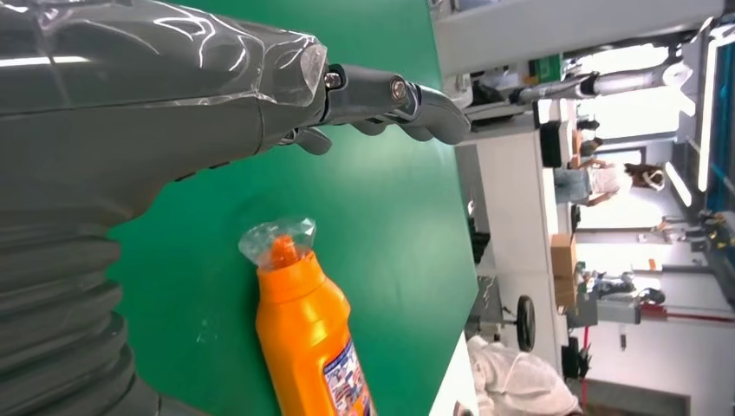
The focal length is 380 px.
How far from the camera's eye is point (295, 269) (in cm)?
27.2

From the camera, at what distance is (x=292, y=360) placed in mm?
272

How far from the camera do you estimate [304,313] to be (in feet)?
0.89

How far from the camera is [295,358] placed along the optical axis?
0.889 feet
